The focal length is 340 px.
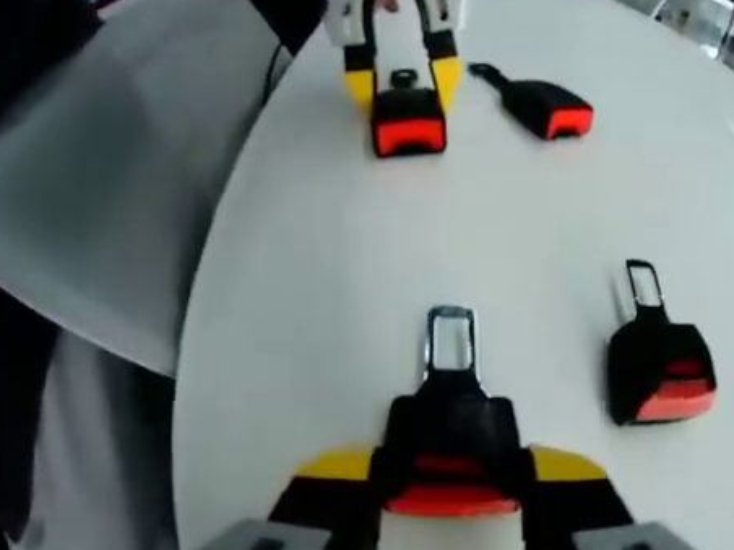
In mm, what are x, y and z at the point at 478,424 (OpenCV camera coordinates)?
(38, 53, 108)

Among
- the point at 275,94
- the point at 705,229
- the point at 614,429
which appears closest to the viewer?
the point at 614,429

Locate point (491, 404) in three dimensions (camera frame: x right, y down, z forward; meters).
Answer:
(0.045, 0.048, 0.115)

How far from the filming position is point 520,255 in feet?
0.564

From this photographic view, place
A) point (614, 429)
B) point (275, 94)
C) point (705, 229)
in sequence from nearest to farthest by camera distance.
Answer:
point (614, 429) → point (705, 229) → point (275, 94)

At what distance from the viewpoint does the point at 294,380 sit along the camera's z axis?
156 mm

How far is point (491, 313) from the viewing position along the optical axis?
0.514 feet

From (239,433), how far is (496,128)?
0.267 meters

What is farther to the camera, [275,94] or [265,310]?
[275,94]

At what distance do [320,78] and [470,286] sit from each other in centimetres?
30.7

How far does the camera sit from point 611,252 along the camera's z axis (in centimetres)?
16.3

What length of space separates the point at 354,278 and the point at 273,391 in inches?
2.82

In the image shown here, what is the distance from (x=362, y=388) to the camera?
0.149m

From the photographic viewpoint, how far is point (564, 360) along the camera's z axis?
0.447 ft

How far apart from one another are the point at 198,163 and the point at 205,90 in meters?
0.078

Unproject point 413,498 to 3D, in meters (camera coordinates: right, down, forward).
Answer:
(0.012, 0.074, 0.096)

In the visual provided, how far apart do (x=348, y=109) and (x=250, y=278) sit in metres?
0.180

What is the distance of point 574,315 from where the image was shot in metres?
0.147

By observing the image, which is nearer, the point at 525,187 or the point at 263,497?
the point at 263,497

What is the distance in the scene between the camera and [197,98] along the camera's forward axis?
0.828 feet

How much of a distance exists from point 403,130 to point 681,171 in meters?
0.245

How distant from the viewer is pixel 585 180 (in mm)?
197
